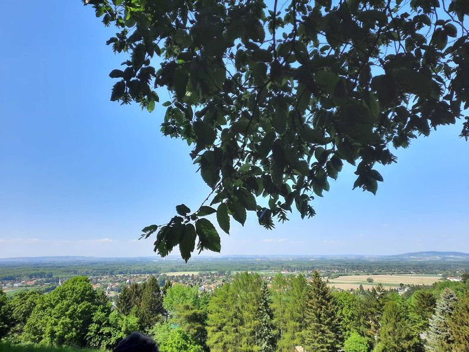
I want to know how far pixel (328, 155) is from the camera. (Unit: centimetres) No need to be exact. approx. 73cm
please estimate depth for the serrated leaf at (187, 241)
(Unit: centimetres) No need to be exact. approx. 64cm
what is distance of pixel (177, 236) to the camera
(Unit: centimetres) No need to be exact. approx. 64cm
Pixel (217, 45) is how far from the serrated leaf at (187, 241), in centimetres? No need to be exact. approx. 42cm
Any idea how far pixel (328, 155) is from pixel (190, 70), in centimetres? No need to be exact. approx. 37cm
